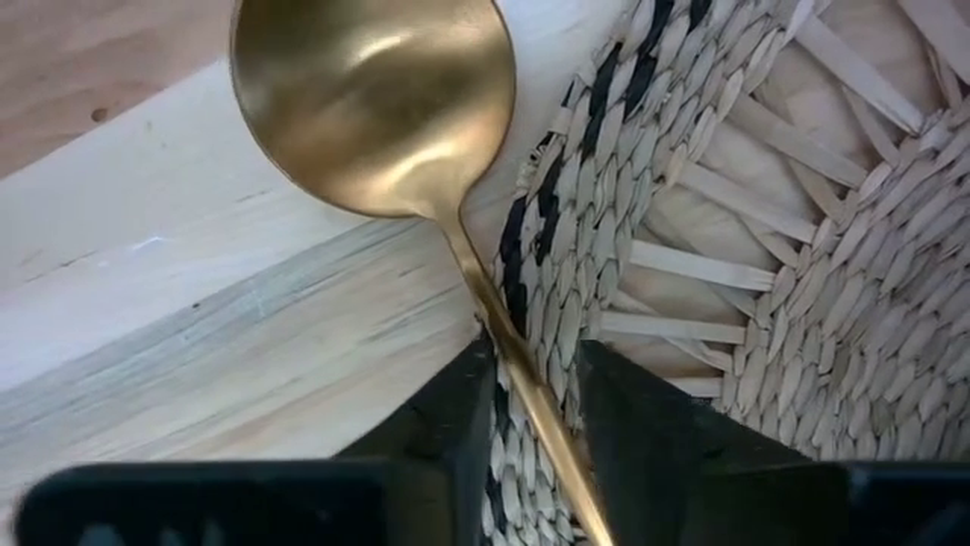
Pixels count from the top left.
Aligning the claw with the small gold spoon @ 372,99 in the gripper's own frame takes 0.034m left and 0.055m up.
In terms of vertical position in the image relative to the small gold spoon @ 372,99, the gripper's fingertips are further down.
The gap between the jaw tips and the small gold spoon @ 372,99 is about 0.065m.
